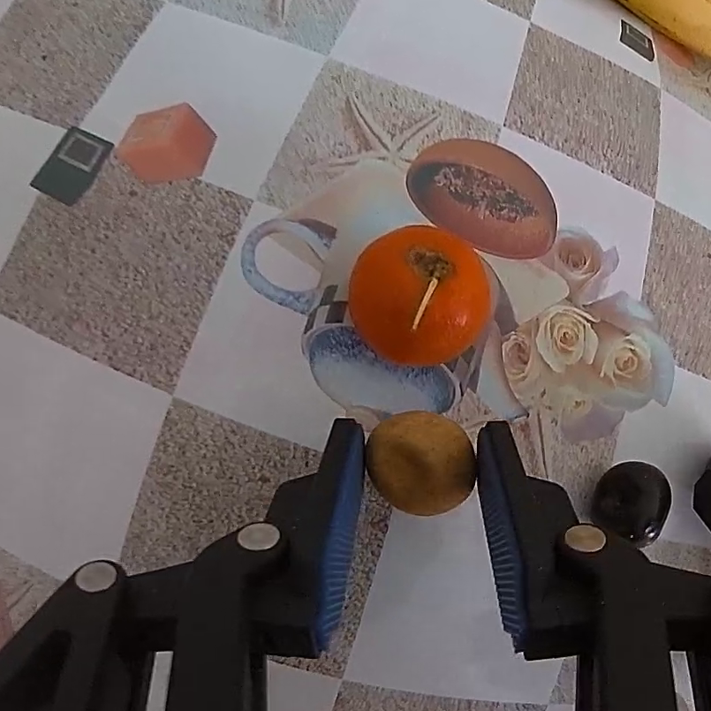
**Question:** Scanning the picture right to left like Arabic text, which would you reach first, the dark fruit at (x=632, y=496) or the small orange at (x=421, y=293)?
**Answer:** the dark fruit

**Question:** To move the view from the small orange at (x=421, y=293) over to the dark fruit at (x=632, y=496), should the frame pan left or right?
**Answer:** right

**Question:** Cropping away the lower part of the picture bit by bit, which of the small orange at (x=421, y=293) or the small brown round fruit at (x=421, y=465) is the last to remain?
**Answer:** the small orange

